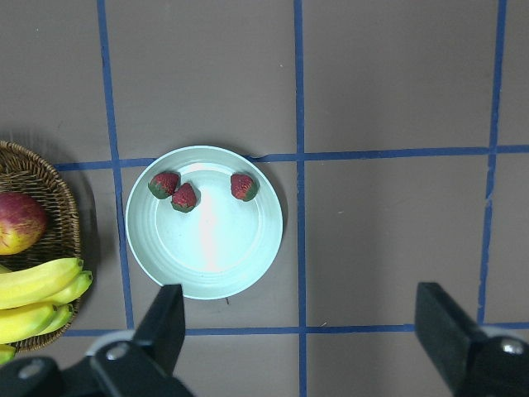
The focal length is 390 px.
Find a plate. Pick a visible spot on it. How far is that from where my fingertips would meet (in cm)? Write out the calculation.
Where the fingertips would meet: at (299, 291), depth ≈ 15.9 cm
Plate: at (216, 248), depth ≈ 51.1 cm
Ahead = object depth - fingertip depth = 51.1 - 15.9 = 35.2 cm
Right of the fingertips ≈ -8.4 cm
Down from the fingertips ≈ 2.9 cm
Distance = sqrt(ahead^2 + right^2 + down^2) = sqrt(35.2^2 + (-8.4)^2 + 2.9^2) = 36.3 cm
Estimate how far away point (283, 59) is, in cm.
47.2
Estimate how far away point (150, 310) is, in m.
0.122
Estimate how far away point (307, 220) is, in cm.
50.6
